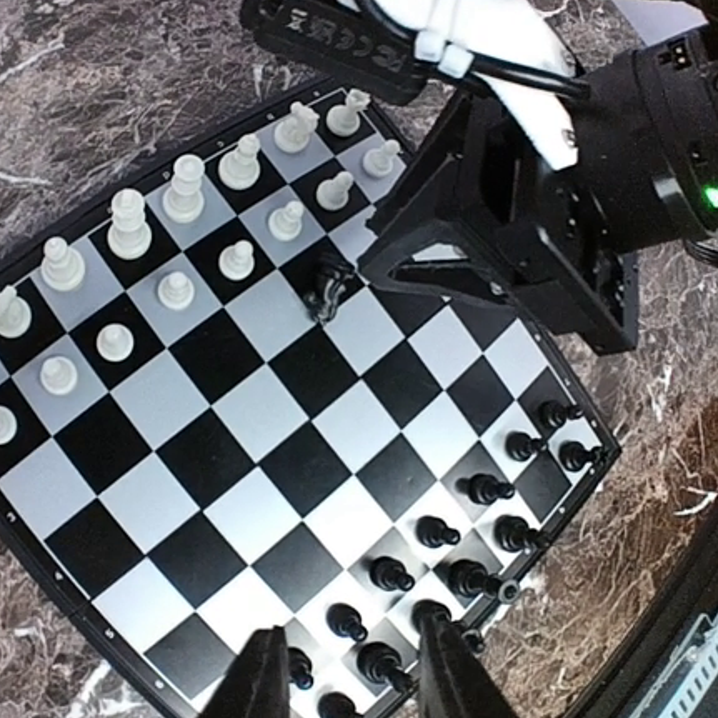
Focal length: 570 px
Along the tool axis, the board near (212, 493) sits beyond the tool tip by 12.7 centimetres.
The depth of the small black pawn near (485, 487) is 27.3 centimetres.
The sideways correction needed to align the end effector with the board is 5.8 centimetres left.
Lining my fingers up with the small black pawn near (485, 487) takes a sideways move of 6.9 centimetres right.
